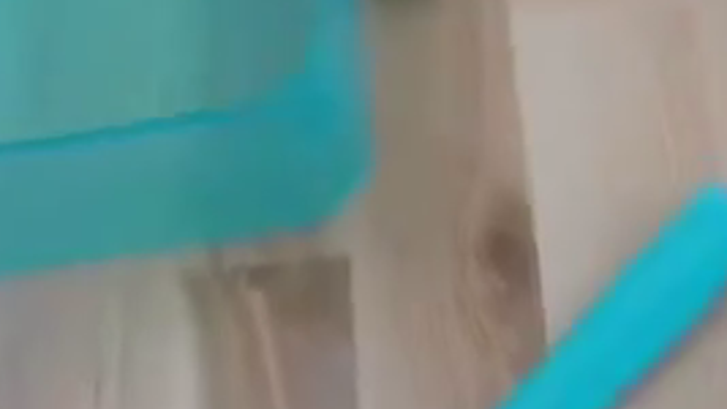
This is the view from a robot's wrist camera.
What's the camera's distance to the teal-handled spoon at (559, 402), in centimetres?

The teal-handled spoon at (559, 402) appears at a camera distance of 17.9cm.

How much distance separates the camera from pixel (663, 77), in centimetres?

The estimated depth of pixel (663, 77) from the camera is 20.7cm.

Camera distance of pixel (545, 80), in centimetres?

From the viewpoint of this photo, pixel (545, 80) is 21.4cm away.

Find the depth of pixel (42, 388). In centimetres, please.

Measured from the camera, pixel (42, 388) is 21.4cm away.

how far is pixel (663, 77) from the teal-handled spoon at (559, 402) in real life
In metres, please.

The real-world distance between the teal-handled spoon at (559, 402) and pixel (663, 77) is approximately 0.083m.

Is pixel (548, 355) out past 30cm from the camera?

Nope

